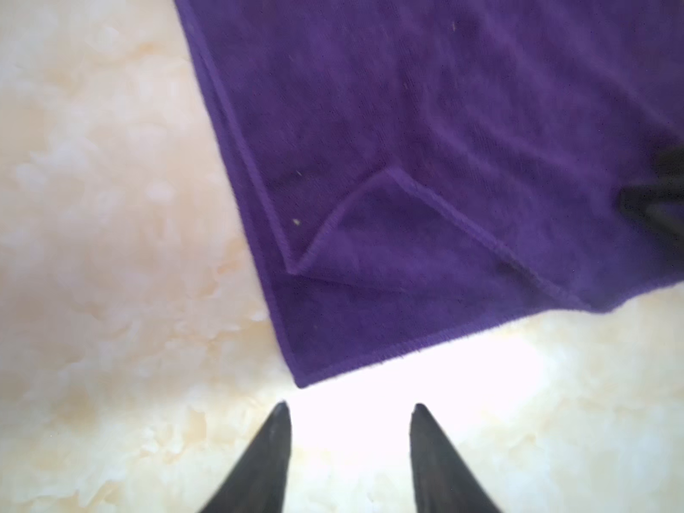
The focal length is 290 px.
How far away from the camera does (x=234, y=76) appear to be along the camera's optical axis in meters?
0.18

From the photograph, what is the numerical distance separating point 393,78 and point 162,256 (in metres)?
0.17

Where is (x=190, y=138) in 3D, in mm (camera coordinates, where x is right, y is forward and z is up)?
(-94, 179, 68)

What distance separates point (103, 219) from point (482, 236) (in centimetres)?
22.9

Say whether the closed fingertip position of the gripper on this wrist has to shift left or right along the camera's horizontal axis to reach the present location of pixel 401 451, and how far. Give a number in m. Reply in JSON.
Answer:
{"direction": "right", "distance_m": 0.034}

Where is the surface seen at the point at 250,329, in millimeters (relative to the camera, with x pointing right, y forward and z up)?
(-55, 175, -41)

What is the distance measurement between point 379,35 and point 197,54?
0.11 metres

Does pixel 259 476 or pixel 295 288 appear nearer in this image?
pixel 259 476

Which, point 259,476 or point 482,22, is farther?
point 482,22

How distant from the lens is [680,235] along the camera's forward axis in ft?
0.46

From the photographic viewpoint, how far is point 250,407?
17.4 cm

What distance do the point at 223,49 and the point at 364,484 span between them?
26.1cm

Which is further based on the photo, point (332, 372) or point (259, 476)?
point (332, 372)

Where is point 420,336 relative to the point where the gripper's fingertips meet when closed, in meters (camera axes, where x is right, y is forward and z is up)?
(0.045, 0.076, 0.006)

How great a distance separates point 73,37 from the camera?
0.601ft

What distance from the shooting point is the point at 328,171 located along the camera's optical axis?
0.17m

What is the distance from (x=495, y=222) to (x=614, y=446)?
0.14m

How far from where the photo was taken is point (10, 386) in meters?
0.18

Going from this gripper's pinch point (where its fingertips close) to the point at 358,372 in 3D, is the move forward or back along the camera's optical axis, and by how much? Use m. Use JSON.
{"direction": "forward", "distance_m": 0.078}

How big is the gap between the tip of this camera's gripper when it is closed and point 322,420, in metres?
0.09

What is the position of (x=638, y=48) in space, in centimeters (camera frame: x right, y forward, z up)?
(18.2, 17.2, 11.9)

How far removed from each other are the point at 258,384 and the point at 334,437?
5.4 centimetres

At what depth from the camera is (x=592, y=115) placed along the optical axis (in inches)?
6.69

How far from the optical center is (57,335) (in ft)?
0.58

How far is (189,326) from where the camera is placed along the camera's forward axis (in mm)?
176
